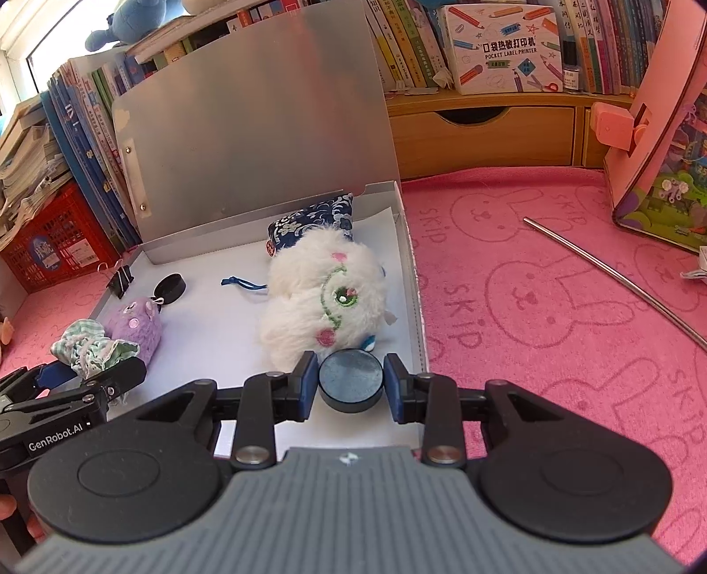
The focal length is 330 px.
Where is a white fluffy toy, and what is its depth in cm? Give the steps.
Pixel: (327, 281)
Edge pixels: (266, 309), (384, 277)
Size in the image = √((384 - 266)² + (309 - 277)²) = 122 px
Physical size ≈ 7.0 cm
Depth = focal length · physical size / size in the image = 330 · 7.0 / 122 = 18.9 cm
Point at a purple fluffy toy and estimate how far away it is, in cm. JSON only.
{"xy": [136, 321], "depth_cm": 21.7}
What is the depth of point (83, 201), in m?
0.332
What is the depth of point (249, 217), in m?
0.299
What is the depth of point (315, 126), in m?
0.275
